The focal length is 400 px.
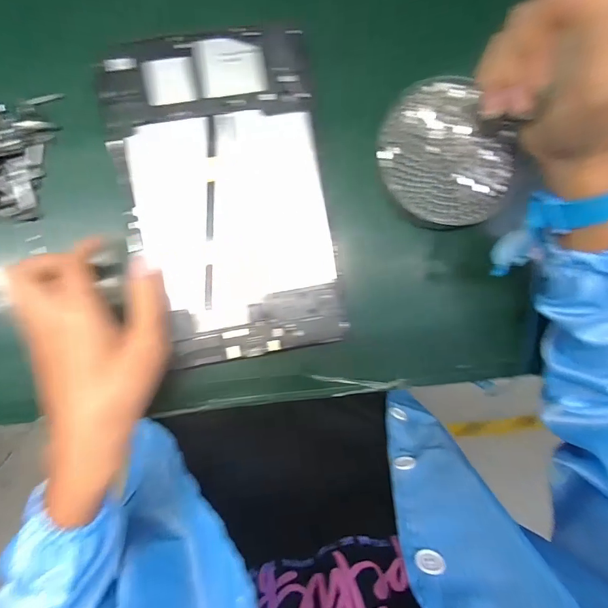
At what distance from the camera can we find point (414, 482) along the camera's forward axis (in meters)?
0.362

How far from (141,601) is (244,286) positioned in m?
0.235

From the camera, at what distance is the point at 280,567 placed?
0.290 meters

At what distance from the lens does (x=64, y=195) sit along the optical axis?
1.009ft

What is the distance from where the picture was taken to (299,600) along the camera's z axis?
25.8 cm

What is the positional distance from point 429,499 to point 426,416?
168 mm

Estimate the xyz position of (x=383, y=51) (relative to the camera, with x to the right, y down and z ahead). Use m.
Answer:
(0.114, -0.366, 0.602)

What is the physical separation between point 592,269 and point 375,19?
0.504 m

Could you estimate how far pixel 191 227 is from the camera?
29.7 cm

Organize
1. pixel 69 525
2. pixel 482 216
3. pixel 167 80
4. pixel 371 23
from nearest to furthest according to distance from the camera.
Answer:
1. pixel 69 525
2. pixel 167 80
3. pixel 482 216
4. pixel 371 23

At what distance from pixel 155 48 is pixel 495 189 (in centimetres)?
28.4

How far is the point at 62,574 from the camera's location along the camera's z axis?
0.798 feet

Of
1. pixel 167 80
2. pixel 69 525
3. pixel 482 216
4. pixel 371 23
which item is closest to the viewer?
pixel 69 525

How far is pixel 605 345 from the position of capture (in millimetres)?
286

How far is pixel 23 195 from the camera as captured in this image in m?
0.300

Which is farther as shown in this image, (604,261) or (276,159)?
(276,159)

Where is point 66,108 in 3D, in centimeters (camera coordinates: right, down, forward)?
(-18.2, -14.8, 30.3)

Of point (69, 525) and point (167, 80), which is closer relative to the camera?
point (69, 525)

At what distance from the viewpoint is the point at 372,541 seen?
31.5cm

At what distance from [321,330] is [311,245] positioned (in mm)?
67

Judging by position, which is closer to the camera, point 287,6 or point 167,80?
point 167,80

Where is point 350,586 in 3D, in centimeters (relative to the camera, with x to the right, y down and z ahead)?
(3.1, 19.0, 25.8)

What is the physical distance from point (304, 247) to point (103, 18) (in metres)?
0.514
